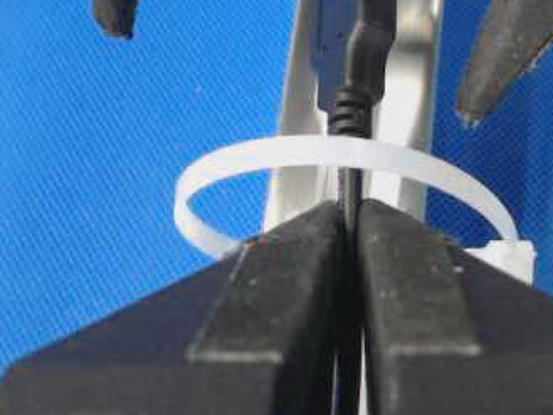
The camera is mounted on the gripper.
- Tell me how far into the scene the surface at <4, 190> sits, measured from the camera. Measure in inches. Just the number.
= 9.3
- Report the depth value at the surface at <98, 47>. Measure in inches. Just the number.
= 9.9
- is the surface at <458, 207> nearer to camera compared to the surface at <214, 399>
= no
